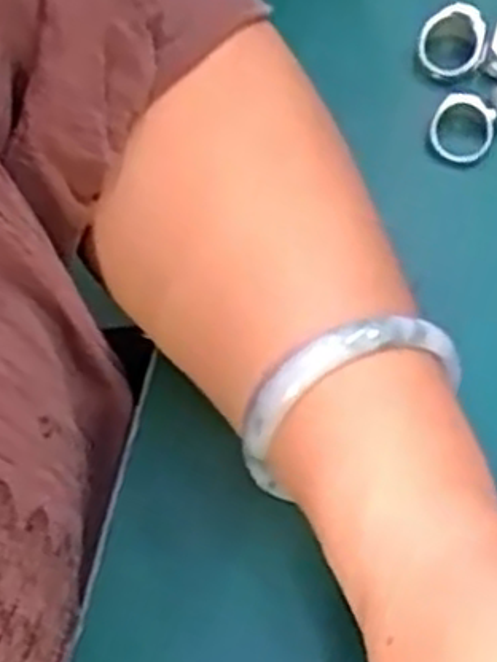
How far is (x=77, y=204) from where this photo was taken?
0.29m

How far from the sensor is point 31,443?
0.849ft

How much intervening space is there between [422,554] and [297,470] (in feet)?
0.17

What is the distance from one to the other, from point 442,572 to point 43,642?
0.349ft

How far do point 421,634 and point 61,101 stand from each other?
160 mm

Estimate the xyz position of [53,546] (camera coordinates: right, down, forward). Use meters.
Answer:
(-0.050, 0.055, 0.263)

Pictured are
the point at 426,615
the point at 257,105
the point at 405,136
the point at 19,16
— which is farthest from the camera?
the point at 405,136

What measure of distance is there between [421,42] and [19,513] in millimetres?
240

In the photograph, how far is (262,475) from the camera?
29.0cm

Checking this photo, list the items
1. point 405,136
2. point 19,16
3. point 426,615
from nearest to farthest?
point 426,615, point 19,16, point 405,136

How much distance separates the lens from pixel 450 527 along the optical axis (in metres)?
0.23

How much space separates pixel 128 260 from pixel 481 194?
14.1 cm

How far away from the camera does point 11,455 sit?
0.25 meters

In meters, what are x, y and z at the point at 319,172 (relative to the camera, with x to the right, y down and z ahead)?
(0.021, -0.045, 0.299)

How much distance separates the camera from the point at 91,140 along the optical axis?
282mm

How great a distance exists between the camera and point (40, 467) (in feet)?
0.86

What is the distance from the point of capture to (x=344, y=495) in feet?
0.84

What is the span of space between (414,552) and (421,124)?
0.20 metres

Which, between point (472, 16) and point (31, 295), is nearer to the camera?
point (31, 295)

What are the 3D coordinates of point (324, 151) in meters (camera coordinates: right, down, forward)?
(0.022, -0.052, 0.303)

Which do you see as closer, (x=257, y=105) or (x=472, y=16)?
(x=257, y=105)

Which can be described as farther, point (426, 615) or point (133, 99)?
point (133, 99)

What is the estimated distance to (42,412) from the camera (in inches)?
10.47
